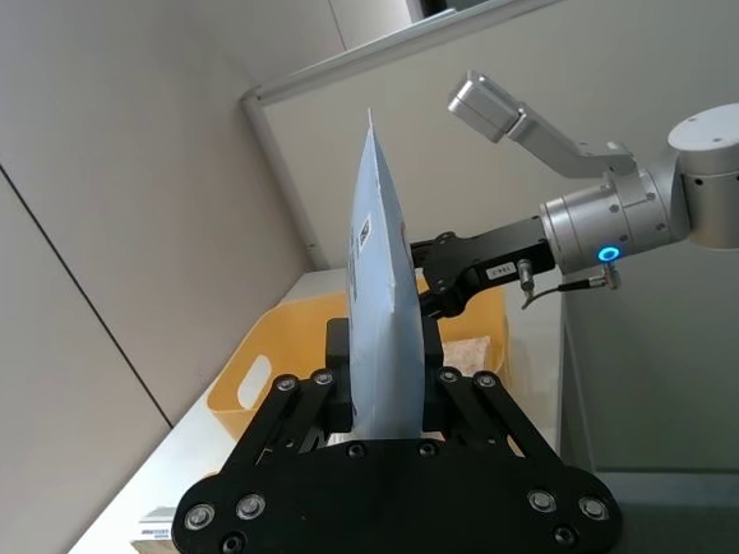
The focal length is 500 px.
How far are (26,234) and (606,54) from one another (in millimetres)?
724

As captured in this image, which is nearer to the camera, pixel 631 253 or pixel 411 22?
pixel 631 253

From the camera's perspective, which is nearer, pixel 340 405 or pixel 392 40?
pixel 340 405

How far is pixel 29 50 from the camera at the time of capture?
51.9 centimetres

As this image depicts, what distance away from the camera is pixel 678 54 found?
639mm

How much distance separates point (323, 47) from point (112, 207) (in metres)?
0.746

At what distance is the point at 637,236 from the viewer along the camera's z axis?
336mm

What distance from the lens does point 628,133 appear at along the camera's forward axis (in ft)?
2.310

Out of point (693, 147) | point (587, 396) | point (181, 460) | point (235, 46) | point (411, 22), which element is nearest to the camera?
point (693, 147)

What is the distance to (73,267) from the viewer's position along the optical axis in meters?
0.537

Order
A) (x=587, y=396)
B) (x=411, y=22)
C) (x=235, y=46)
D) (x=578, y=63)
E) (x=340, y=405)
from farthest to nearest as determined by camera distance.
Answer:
(x=411, y=22) > (x=587, y=396) > (x=235, y=46) > (x=578, y=63) > (x=340, y=405)

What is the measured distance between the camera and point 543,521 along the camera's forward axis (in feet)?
0.338

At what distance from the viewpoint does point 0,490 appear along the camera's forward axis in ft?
1.486

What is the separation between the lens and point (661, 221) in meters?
0.328

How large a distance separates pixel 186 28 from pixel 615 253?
0.687 metres

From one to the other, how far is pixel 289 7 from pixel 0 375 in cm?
87.3

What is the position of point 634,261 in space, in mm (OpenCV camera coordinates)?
(421, -25, 795)

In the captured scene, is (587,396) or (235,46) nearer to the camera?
(235,46)

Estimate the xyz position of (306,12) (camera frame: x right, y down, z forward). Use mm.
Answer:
(-138, -584, 1095)

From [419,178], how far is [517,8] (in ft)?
0.918

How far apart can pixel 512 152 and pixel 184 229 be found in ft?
1.624

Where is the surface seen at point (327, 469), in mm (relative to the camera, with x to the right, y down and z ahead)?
(-10, 45, 117)

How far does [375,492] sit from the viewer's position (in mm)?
110
